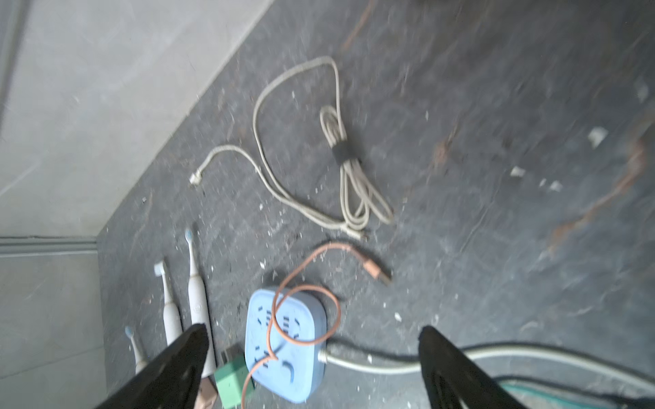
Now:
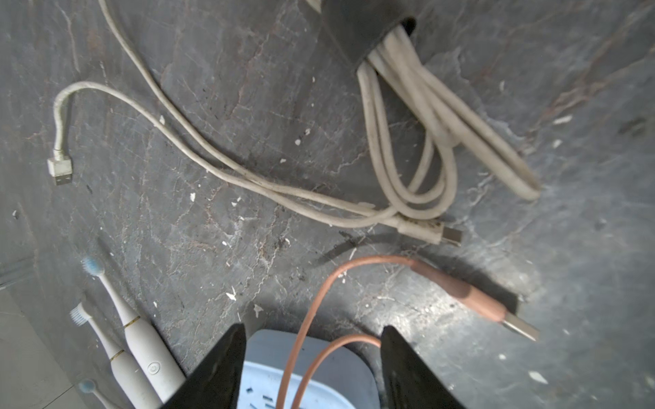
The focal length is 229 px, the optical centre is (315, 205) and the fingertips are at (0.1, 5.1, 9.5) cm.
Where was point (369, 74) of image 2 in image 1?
[343, 171]
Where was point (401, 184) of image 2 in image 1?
[349, 211]
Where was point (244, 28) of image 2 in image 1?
[306, 144]
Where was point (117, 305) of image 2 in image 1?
[191, 263]
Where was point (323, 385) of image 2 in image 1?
[299, 301]
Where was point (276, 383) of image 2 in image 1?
[272, 300]
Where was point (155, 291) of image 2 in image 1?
[216, 260]
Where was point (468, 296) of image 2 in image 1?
[367, 262]
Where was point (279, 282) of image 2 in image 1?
[291, 258]
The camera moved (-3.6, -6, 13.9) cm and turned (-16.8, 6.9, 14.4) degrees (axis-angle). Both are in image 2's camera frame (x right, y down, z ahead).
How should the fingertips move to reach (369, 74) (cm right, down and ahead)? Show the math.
Match in image 1: (343, 171)
Lens distortion: small
Without the rotation = (343, 171) rotated by (16.8, -6.9, -14.4) degrees = (298, 95)
Disparity in x = 298 - 369 = -71 px
Pixels from centre = 298 - 315 = -17 px
Depth = (focal length * move right - pixels from centre * move ahead) / disparity = (229 * (-3.6) - (-17) * 13.9) / (-71) = (-824.4 - (-236.3)) / (-71) = -588.1 / (-71) = 8.3 cm
Right of the camera ~ 2.0 cm
Down from the camera ~ -4.4 cm
Offset = (right, down, depth) - fingertips = (2.0, -4.4, 8.3) - (0.1, 5.1, 9.5) = (1.9, -9.5, -1.2) cm
Between the fingers? no
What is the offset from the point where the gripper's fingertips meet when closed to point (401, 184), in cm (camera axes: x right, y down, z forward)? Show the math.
Match in image 1: (349, 211)
Lens distortion: small
Without the rotation = (349, 211) rotated by (16.8, -6.9, -14.4) degrees = (314, 138)
Disparity in x = 314 - 401 = -87 px
Pixels from centre = 314 - 315 = -1 px
Depth = (focal length * move right - pixels from centre * move ahead) / disparity = (229 * (-3.6) - (-1) * 13.9) / (-87) = (-824.4 - (-13.9)) / (-87) = -810.5 / (-87) = 9.3 cm
Right of the camera = (x - centre x) * depth / focal length = (401 - 315) * 9.3 / 229 = 3.5 cm
Down from the camera = (y - centre y) * depth / focal length = (184 - 205) * 9.3 / 229 = -0.9 cm
Offset = (right, down, depth) - fingertips = (3.5, -0.9, 9.3) - (0.1, 5.1, 9.5) = (3.4, -6.0, -0.2) cm
Between the fingers? no
